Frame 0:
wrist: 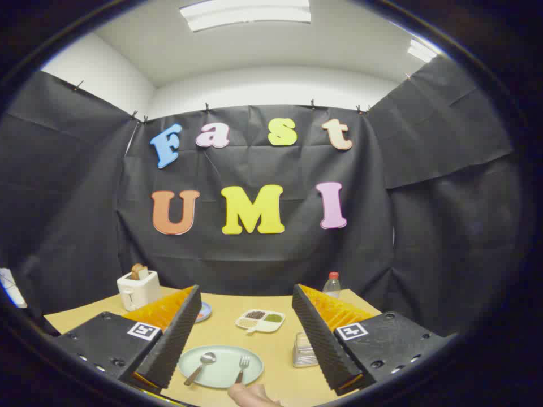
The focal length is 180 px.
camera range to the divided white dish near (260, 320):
518mm.
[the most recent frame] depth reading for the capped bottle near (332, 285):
507mm.
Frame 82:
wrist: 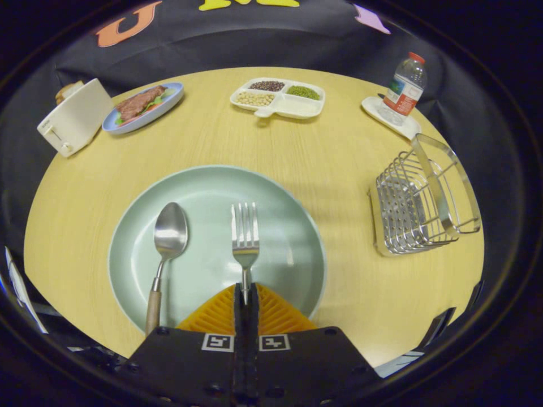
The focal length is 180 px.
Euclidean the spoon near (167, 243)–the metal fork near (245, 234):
75mm.
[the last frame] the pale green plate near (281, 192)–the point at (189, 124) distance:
207mm.
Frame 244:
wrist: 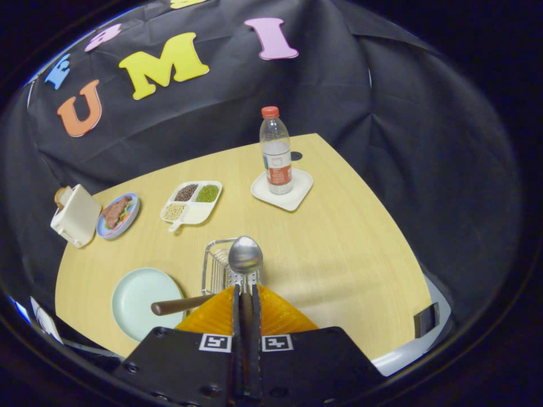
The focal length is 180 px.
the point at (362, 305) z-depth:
222mm.
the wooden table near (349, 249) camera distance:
308mm.
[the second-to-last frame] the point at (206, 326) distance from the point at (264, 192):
136mm.
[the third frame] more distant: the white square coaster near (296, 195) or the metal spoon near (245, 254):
The white square coaster.
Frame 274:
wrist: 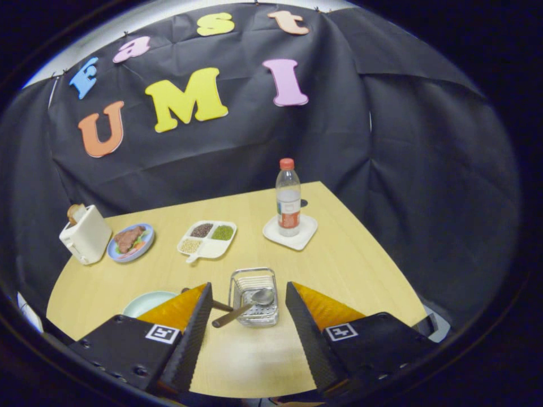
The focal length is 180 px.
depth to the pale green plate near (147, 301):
269mm.
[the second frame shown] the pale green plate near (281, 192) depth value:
164mm.
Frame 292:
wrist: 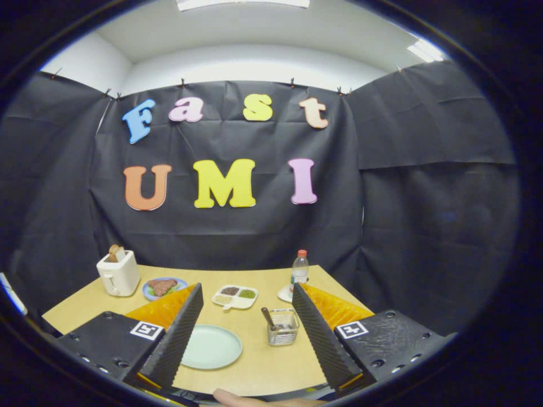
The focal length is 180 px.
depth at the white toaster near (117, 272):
409mm.
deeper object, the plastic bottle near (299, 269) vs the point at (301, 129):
The point at (301, 129).
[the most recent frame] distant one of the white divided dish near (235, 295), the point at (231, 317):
The white divided dish near (235, 295).
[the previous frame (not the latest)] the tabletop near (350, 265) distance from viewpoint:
361mm.
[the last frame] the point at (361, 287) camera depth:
954mm.
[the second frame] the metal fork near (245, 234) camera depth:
160mm.
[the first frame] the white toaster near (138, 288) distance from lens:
424mm.
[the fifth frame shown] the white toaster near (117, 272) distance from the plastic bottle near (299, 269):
643mm.
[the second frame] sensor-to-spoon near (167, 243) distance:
145mm.
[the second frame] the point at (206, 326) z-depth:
72mm.
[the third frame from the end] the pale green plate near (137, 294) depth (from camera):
253mm.
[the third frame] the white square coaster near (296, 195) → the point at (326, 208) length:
77mm.
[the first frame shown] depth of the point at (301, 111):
1205mm.
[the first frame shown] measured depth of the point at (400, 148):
880mm.
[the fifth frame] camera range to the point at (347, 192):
1079mm.
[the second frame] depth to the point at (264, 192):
171mm.
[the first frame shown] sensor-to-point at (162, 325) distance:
64mm.
